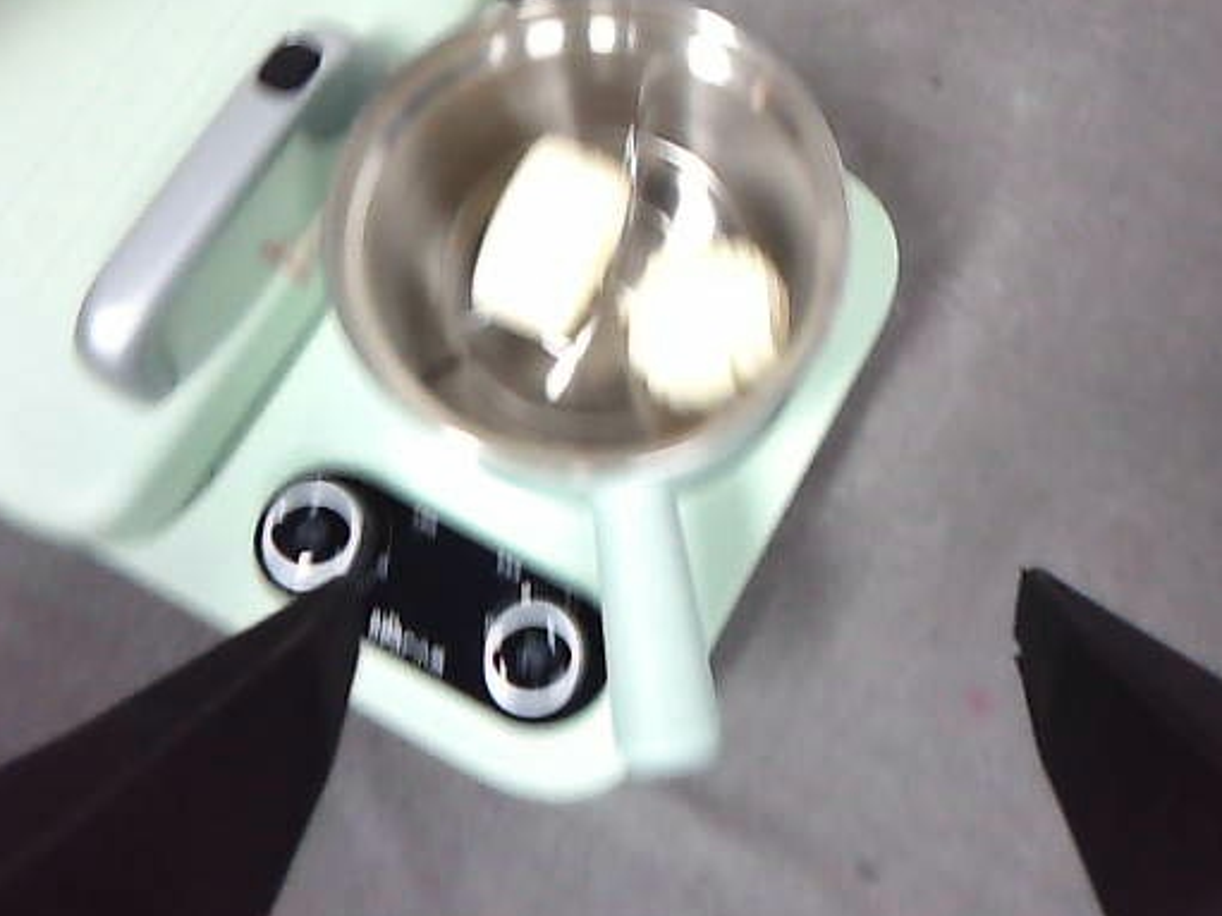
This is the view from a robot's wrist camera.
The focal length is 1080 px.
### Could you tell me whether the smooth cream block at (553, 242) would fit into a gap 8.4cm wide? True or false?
true

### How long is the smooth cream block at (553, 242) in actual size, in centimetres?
6.2cm or so.

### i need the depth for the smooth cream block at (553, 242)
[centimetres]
Depth: 33.1cm.

